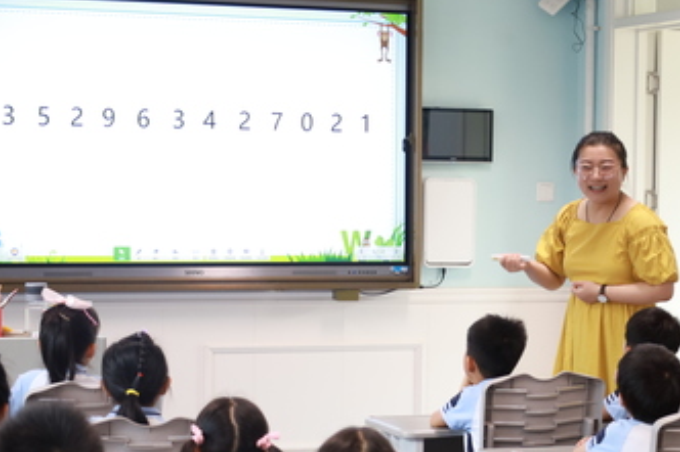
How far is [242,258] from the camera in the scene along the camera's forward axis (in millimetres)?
7477

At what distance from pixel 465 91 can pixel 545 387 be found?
11.6 feet

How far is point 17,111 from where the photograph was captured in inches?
280

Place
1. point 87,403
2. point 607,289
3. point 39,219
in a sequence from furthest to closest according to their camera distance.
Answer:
1. point 39,219
2. point 607,289
3. point 87,403

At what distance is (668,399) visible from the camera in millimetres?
4138

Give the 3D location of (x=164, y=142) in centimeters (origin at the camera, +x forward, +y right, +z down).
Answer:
(737, -86, -41)

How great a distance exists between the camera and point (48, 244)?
7164mm

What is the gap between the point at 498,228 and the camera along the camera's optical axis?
806cm

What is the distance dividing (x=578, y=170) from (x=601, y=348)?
0.72 metres

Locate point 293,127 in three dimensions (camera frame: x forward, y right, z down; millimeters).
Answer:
(7544, -233, -499)

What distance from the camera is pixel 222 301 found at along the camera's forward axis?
7472 millimetres

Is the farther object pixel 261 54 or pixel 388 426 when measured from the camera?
pixel 261 54

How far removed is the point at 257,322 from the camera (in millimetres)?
7540

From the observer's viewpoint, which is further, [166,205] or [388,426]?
[166,205]

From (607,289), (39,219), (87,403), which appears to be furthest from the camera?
(39,219)

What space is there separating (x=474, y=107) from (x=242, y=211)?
1.45m

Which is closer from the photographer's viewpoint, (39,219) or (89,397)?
(89,397)

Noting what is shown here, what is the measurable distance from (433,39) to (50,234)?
2.29m

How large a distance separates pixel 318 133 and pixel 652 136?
6.11 feet

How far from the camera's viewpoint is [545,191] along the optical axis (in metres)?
8.13

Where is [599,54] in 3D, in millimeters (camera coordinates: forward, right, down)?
(8030, 1417, -941)

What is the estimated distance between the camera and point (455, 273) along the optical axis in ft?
26.1

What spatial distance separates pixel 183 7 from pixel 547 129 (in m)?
2.15
